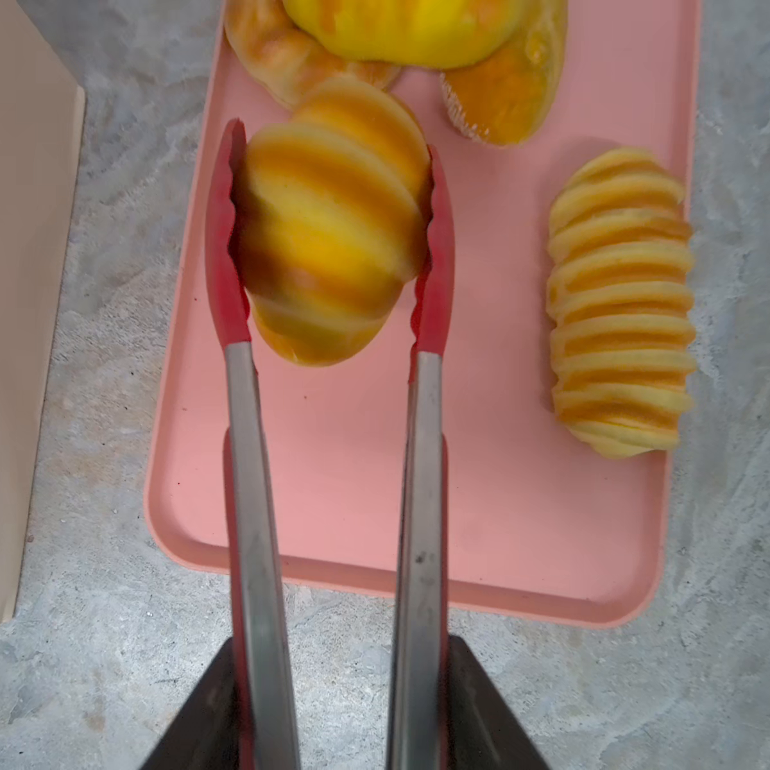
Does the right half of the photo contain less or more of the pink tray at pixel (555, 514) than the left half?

more

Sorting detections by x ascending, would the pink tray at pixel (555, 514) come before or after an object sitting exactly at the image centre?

after

